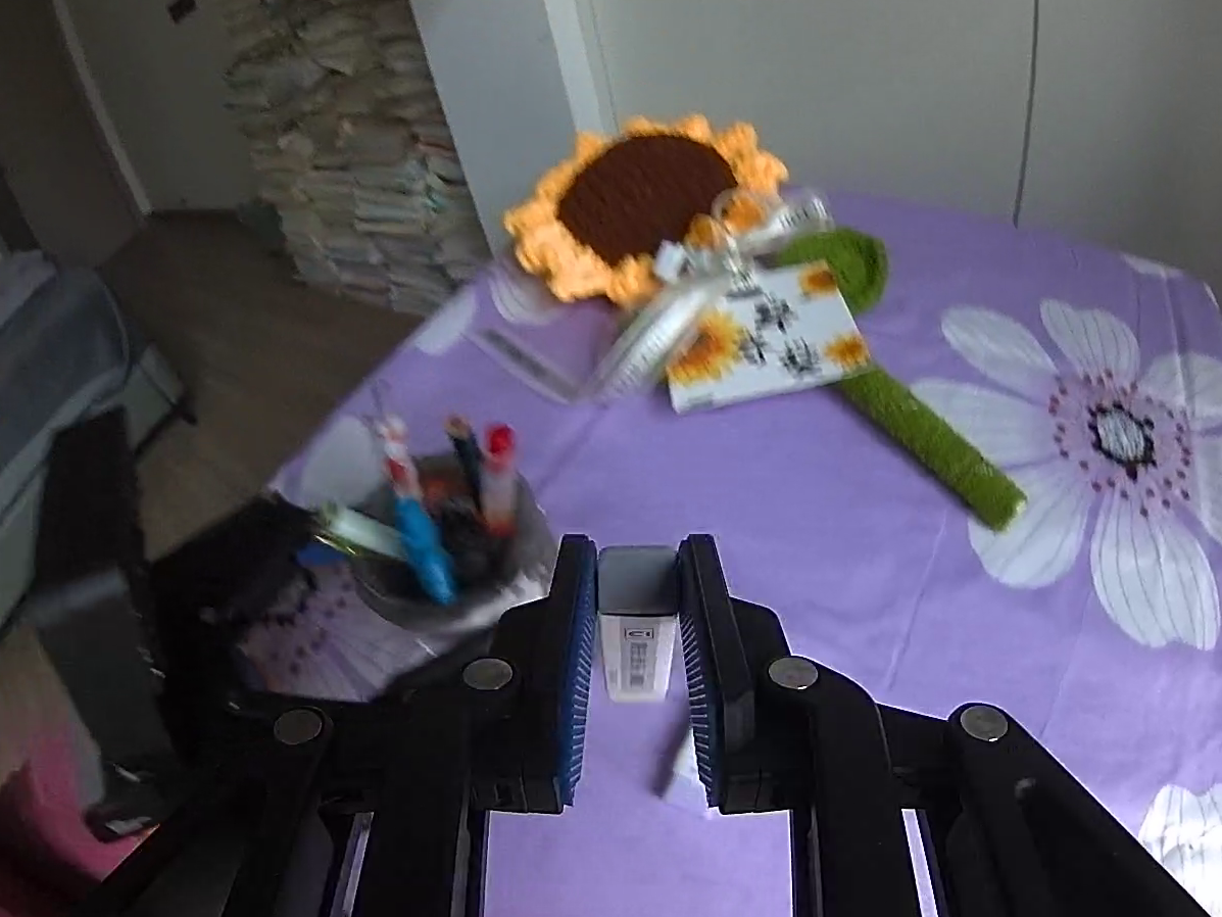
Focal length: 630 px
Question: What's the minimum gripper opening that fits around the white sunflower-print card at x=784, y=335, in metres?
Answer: 0.094 m

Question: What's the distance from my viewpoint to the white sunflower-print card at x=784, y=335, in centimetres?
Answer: 33.9 cm

